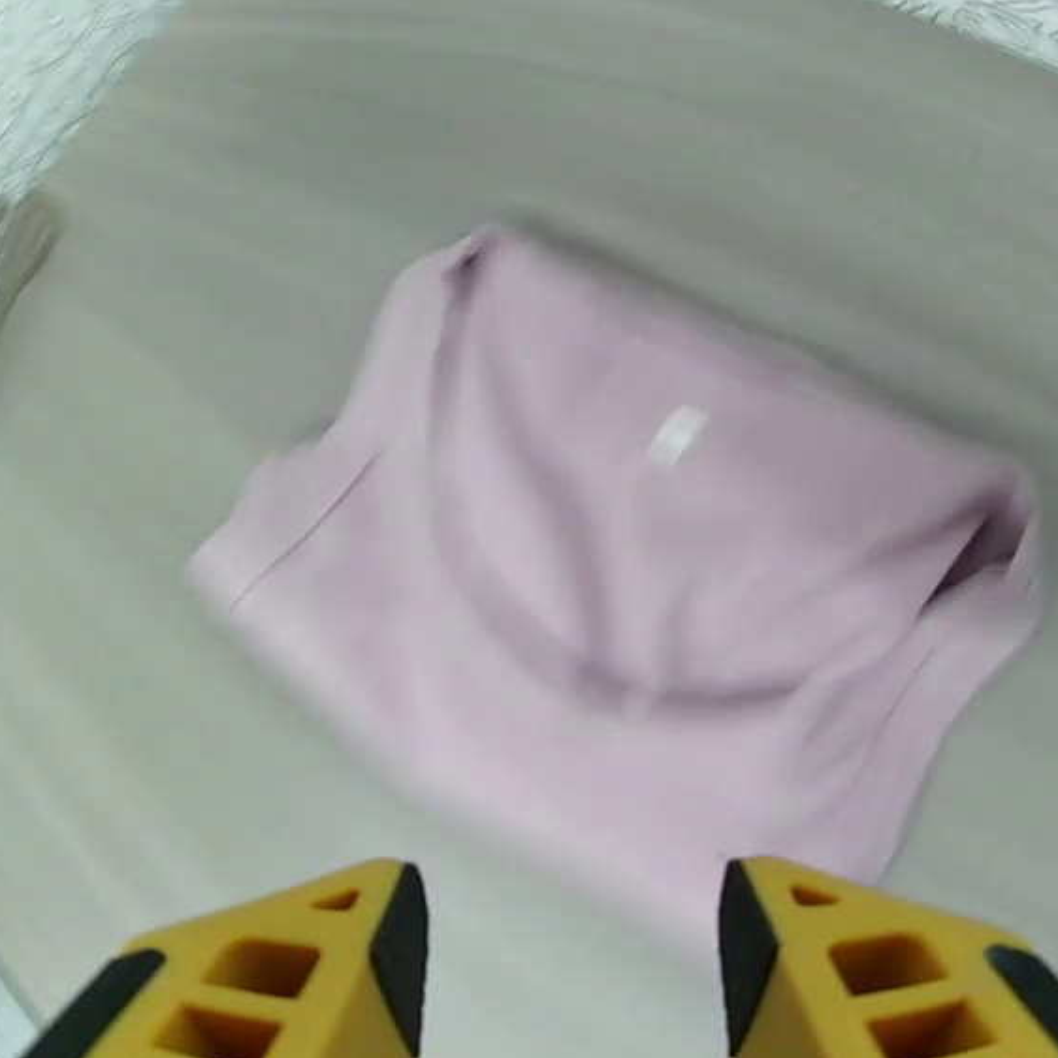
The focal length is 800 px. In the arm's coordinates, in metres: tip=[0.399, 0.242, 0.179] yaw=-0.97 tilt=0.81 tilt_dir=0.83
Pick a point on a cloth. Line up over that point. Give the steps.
Cloth: pixel (635, 588)
Where the gripper would land: (715, 803)
Error right in the image: about -0.025 m
Error up in the image: about 0.074 m
Image right, in the arm's axes = (cos(yaw), sin(yaw)) = (cos(-0.97), sin(-0.97)) = (0.565, -0.825)
Image up, in the arm's axes = (-sin(yaw), cos(yaw)) = (0.825, 0.565)
Move = error right * image right + error up * image up = -0.025 * (0.565, -0.825) + 0.074 * (0.825, 0.565) = (0.047, 0.062) m
Target = tip + move = (0.399, 0.242) + (0.047, 0.062) = (0.446, 0.304) m
Length of the move = sqrt(0.047^2 + 0.062^2) = 0.078 m
Already lined up (within 0.02 m)? 0.078 >= 0.02, so no
